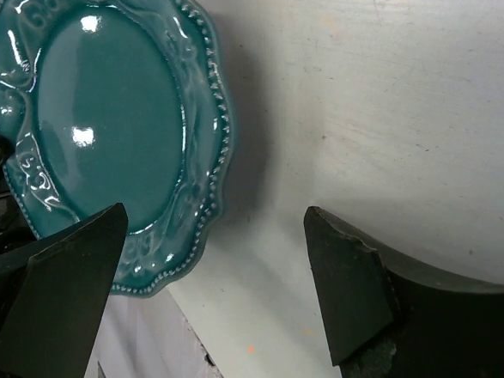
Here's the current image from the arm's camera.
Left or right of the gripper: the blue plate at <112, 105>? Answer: Left
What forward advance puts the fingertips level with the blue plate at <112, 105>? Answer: 2.8 in
